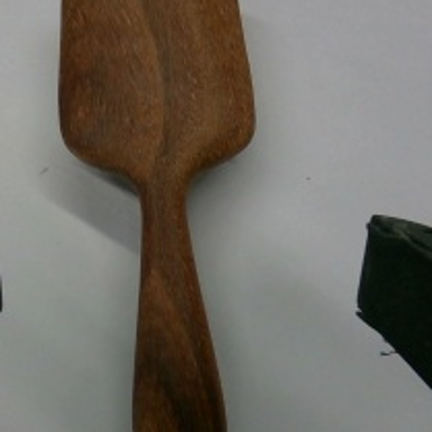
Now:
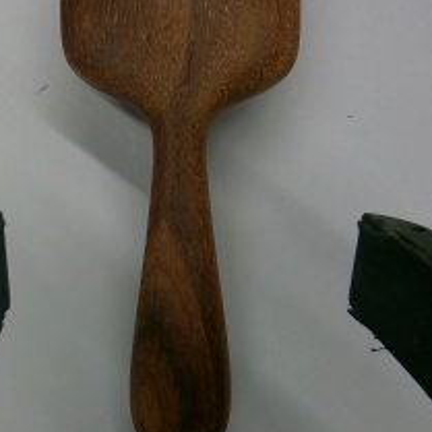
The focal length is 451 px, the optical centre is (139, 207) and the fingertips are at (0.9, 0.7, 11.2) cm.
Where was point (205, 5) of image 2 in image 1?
[175, 93]
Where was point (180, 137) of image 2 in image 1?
[163, 198]
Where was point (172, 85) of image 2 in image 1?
[153, 157]
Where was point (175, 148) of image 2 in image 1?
[160, 207]
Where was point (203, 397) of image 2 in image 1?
[201, 426]
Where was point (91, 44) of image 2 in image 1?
[85, 129]
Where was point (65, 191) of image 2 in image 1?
[64, 255]
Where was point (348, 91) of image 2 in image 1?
[303, 159]
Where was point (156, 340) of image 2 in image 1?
[153, 374]
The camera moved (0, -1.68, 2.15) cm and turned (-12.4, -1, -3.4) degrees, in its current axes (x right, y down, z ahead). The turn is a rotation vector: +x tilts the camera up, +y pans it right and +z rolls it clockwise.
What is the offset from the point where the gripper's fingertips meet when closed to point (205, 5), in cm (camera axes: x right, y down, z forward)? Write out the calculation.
Match in image 1: (175, 93)
Lens distortion: small
Without the rotation = (175, 93) rotated by (12.4, 1, 3.4) degrees = (197, -16)
Shift in y = -16 − 5 = -21 px
Pixels from centre = -16 − 207 = -223 px
Depth = (focal length × move down − pixels from centre × move ahead) ÷ shift = (451 × (-1.68) − (-223) × 2.15) ÷ (-21) = (-757.68 − (-479.45)) ÷ (-21) = -278.23 ÷ (-21) = 13.2 cm
Right of the camera = (x − centre x) × depth ÷ focal length = (205 − 139) × 13.2 ÷ 451 = 1.9 cm
Down from the camera = (y − centre y) × depth ÷ focal length = (5 − 207) × 13.2 ÷ 451 = -5.9 cm
Offset = (right, down, depth) − fingertips = (1.9, -5.9, 13.2) − (0.9, 0.7, 11.2) = (1.0, -6.6, 2.0) cm
Between the fingers? no
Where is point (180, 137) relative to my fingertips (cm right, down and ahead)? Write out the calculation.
Match in image 1: (163, 198)
Lens distortion: small
Without the rotation = (163, 198) rotated by (12.4, 1, 3.4) degrees = (175, 100)
Shift in y = 100 − 137 = -37 px
Pixels from centre = 100 − 207 = -107 px
Depth = (focal length × move down − pixels from centre × move ahead) ÷ shift = (451 × (-1.68) − (-107) × 2.15) ÷ (-37) = (-757.68 − (-230.05)) ÷ (-37) = -527.63 ÷ (-37) = 14.3 cm
Right of the camera = (x − centre x) × depth ÷ focal length = (180 − 139) × 14.3 ÷ 451 = 1.3 cm
Down from the camera = (y − centre y) × depth ÷ focal length = (137 − 207) × 14.3 ÷ 451 = -2.2 cm
Offset = (right, down, depth) − fingertips = (1.3, -2.2, 14.3) − (0.9, 0.7, 11.2) = (0.4, -2.9, 3.1) cm
Between the fingers? no
